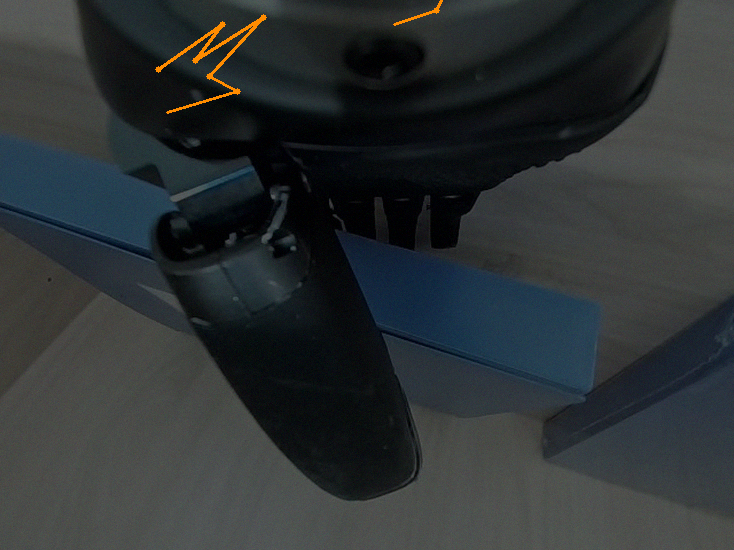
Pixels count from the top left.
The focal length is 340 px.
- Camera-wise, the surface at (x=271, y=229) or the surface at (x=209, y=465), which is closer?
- the surface at (x=271, y=229)
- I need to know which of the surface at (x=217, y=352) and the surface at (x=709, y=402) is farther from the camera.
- the surface at (x=709, y=402)
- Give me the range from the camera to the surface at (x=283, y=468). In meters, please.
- about 0.265 meters
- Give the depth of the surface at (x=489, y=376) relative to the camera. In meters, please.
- about 0.105 meters
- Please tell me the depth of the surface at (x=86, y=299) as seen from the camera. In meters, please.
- about 0.340 meters
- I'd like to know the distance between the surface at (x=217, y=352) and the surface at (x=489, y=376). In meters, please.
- about 0.079 meters
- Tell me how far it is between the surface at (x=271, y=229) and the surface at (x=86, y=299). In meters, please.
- about 0.387 meters
